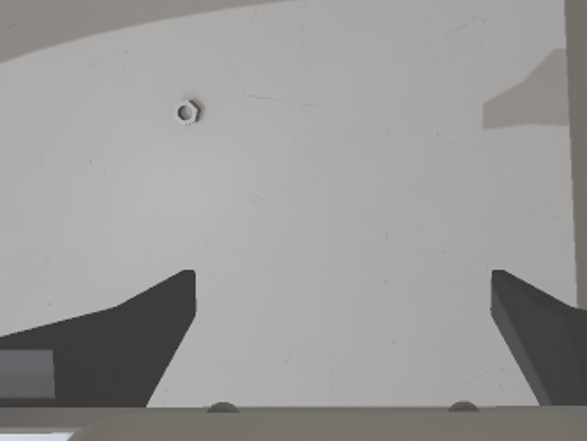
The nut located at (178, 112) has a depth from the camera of 0.382 meters.
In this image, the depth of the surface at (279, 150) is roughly 0.384 meters.
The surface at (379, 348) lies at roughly 0.406 meters from the camera.
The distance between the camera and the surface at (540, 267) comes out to 0.376 meters.
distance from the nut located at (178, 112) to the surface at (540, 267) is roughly 0.282 meters
